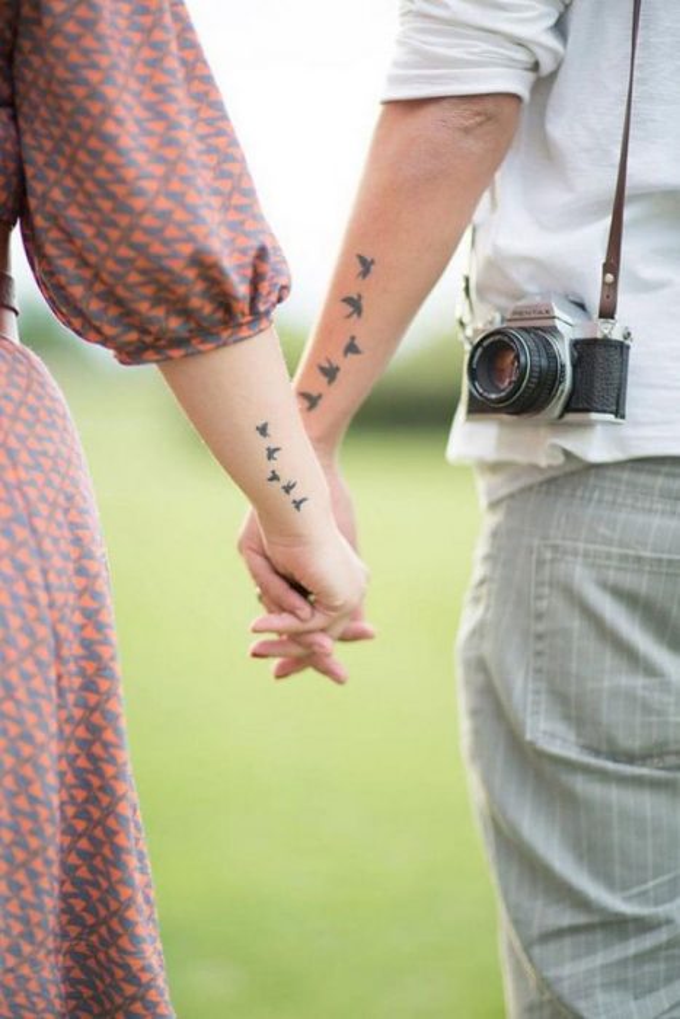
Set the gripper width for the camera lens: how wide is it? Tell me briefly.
Roughly 0.06 m.

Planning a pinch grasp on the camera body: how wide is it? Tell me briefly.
Somewhere near 0.12 m.

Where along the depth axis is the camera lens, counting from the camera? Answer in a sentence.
The camera lens sits about 1.77 m away.

